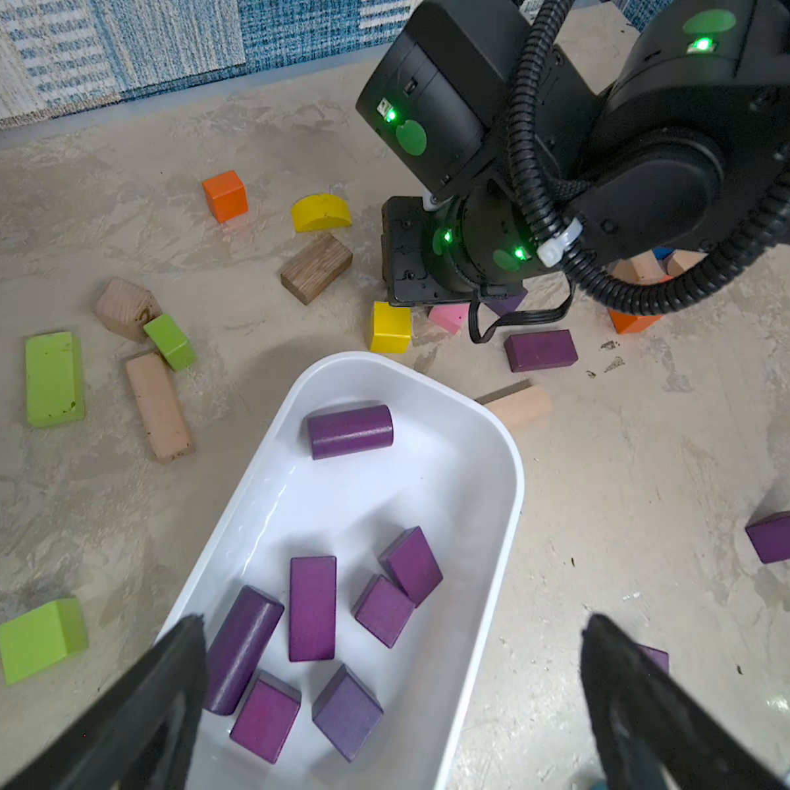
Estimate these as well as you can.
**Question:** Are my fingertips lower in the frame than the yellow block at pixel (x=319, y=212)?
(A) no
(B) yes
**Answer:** B

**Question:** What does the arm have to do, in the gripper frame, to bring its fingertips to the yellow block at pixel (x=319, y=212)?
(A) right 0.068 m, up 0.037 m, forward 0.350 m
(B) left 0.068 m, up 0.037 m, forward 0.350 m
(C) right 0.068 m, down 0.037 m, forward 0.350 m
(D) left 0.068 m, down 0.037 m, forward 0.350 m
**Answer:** B

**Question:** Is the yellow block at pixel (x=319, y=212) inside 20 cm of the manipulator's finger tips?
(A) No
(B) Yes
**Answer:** A

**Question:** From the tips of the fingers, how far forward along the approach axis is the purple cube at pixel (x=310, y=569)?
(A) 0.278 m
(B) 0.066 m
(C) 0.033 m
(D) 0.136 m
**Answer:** D

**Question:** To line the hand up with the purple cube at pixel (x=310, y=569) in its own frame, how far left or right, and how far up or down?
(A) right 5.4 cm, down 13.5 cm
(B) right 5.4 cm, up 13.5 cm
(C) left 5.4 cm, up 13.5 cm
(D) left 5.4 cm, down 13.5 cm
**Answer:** D

